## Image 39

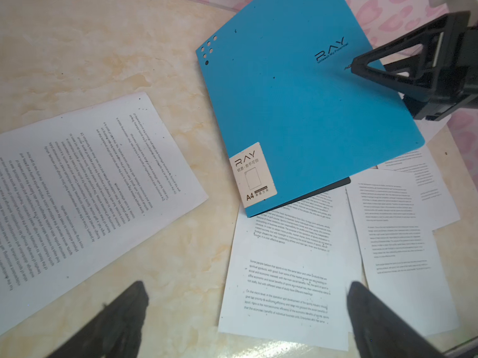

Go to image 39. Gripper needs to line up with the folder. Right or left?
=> right
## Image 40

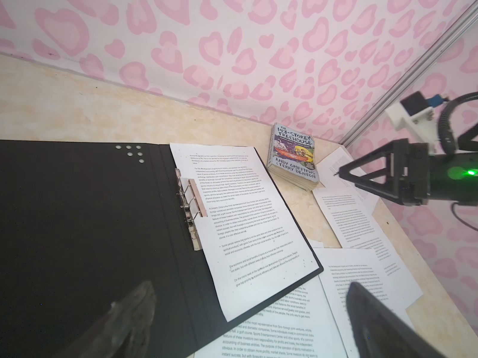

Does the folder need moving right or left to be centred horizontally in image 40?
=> right
